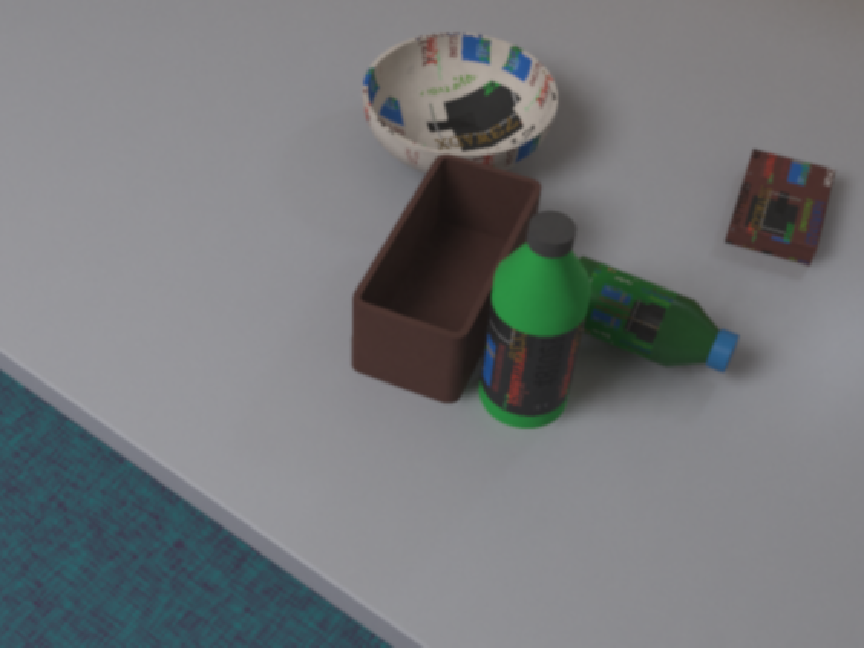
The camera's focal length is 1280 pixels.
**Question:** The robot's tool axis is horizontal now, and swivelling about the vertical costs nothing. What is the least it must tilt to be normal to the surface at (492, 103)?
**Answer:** 53°

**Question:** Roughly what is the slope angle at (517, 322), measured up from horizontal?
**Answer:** 90°

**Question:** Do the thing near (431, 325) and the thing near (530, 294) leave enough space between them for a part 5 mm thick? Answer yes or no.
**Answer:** yes

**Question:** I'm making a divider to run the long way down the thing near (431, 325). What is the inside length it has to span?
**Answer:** 166 mm

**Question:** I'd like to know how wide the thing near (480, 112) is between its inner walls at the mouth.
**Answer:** 155 mm

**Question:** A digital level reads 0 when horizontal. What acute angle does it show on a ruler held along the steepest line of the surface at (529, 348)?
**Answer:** 90°

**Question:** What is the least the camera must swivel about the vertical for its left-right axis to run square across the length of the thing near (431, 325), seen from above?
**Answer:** 18°

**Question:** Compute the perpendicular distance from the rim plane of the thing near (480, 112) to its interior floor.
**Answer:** 59 mm

